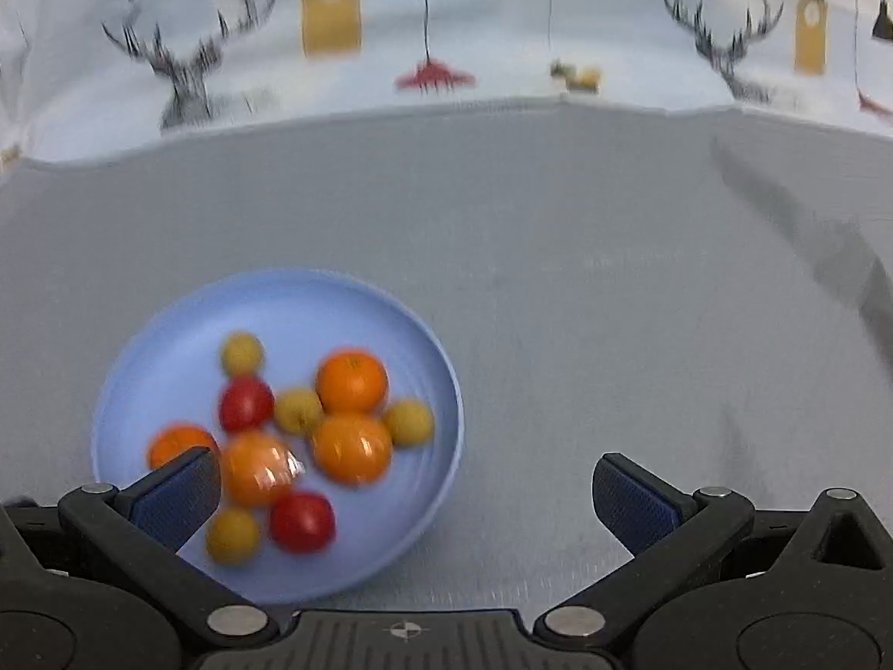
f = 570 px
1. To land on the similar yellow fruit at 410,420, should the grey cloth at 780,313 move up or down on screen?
down
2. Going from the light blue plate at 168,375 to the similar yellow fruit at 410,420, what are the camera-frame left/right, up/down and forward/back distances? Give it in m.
right: 0.144m, then down: 0.017m, then back: 0.039m
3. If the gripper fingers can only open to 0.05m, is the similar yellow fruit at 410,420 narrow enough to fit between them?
yes
